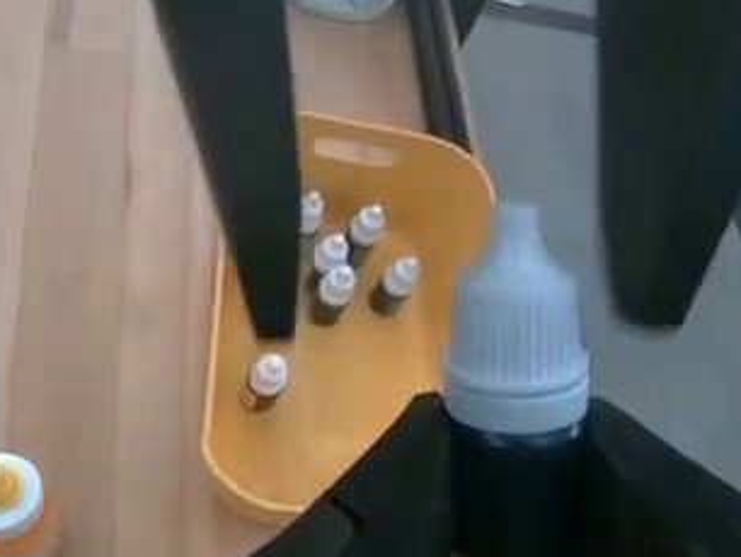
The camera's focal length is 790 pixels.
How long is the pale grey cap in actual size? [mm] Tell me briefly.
The physical length of the pale grey cap comes to roughly 28 millimetres.
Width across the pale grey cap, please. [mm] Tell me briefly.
A grasp on the pale grey cap requires a jaw opening of about 16 millimetres.
